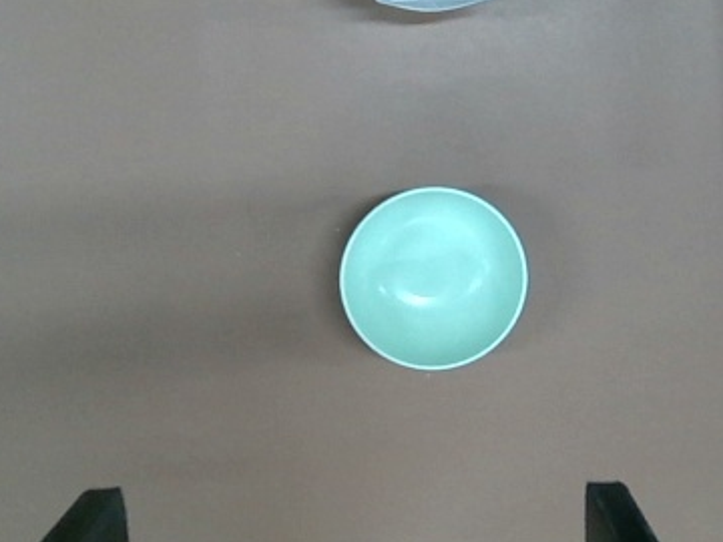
Roughly how far is the spot at pixel (77, 117) from the spot at pixel (521, 77) in the actual scene (cm)?
=> 33.6
What's the as-the-crow-flies distance from the spot at pixel (575, 476) to the spot at pixel (517, 31) (cm)?
=> 36.4
Estimate depth: the spot at pixel (517, 31). Use cm.
=> 56.6
what depth is the spot at pixel (306, 480) at
Use cm.
=> 65.2
Report the depth value at the spot at pixel (647, 280). Use cm.
=> 60.8
Checking: how far is the spot at pixel (575, 476) from my camera right now (cm)?
=> 64.5
